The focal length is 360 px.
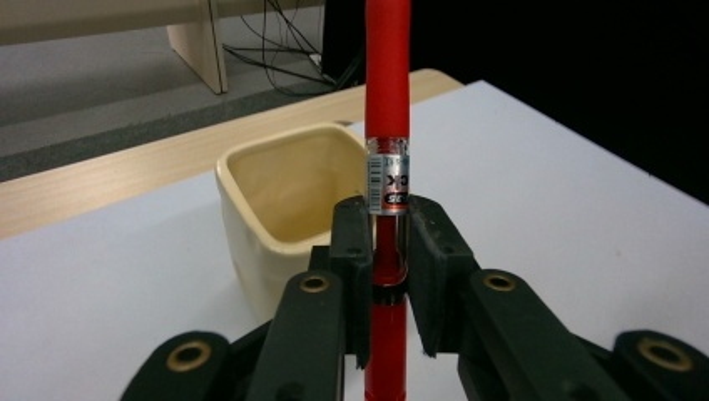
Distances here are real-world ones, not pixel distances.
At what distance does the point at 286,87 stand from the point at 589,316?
1.72 meters

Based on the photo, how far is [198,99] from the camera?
1.64m

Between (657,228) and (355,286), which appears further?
(657,228)

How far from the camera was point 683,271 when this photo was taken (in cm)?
32.1

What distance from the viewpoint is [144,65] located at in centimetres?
179.3

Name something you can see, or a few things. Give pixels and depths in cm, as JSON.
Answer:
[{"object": "red pen", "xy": [388, 101], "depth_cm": 8.5}, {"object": "cream cup", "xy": [276, 208], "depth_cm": 23.7}]

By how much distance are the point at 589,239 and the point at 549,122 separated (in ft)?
0.66

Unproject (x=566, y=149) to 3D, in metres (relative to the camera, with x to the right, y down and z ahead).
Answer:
(0.256, -0.062, 0.436)

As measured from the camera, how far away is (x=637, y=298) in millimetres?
296

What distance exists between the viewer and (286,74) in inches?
73.60

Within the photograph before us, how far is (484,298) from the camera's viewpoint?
2.41 inches

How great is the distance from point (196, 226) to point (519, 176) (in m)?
0.33

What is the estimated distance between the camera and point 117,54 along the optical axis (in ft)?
6.08

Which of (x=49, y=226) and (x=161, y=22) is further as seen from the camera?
(x=161, y=22)

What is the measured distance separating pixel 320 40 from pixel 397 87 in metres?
2.20

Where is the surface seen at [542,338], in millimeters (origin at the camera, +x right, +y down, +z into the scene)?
(28, 21, 54)

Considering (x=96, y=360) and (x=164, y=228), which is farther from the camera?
(x=164, y=228)

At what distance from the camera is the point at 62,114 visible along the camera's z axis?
1456mm
